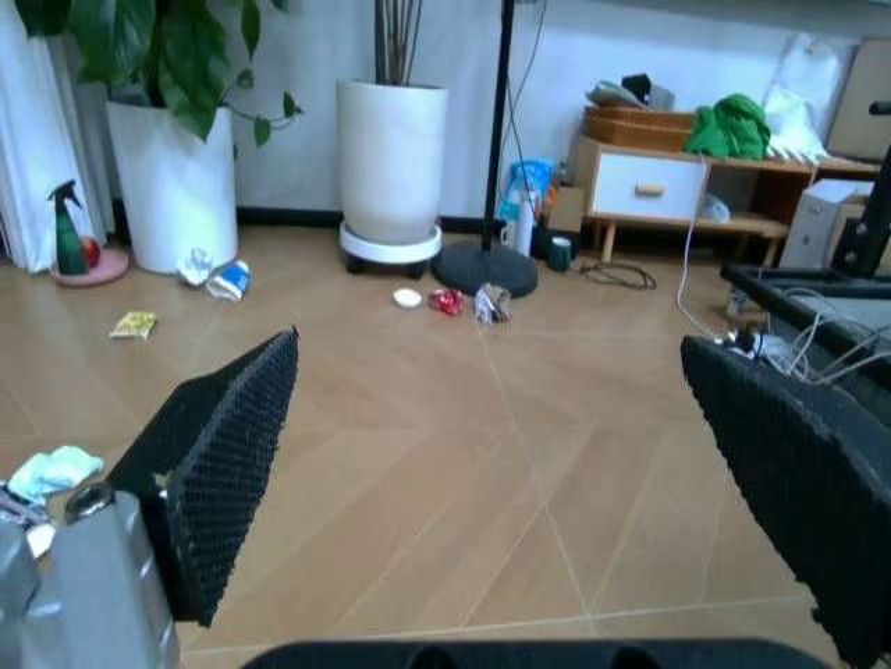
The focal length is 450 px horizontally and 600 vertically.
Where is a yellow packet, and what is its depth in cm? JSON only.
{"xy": [137, 324], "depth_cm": 125.9}
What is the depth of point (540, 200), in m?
1.96
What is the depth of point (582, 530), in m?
0.85
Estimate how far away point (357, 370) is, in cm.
119.4
